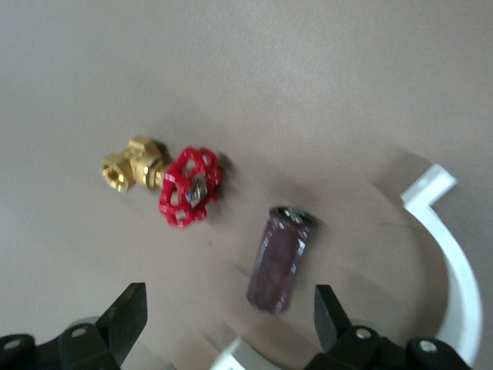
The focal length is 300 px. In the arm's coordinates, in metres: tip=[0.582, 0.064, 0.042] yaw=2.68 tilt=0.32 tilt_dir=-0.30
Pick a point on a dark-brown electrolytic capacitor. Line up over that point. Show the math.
Dark-brown electrolytic capacitor: pixel (290, 227)
Spot straight below the gripper: (245, 280)
Offset right in the image ≈ 0.030 m
Offset up in the image ≈ 0.037 m
Image right, in the arm's axes = (cos(yaw), sin(yaw)) = (cos(2.68), sin(2.68)) = (-0.895, 0.445)
Image up, in the arm's axes = (-sin(yaw), cos(yaw)) = (-0.445, -0.895)
Move = offset right × image right + offset up × image up = 0.030 × (-0.895, 0.445) + 0.037 × (-0.445, -0.895) = (-0.043, -0.020) m
New position = tip + move = (0.582, 0.064) + (-0.043, -0.020) = (0.539, 0.044) m
Length of the move = √((-0.043)² + (-0.020)²) = 0.047 m
Already lined up (within 0.02 m)? 0.047 ≥ 0.02, so no
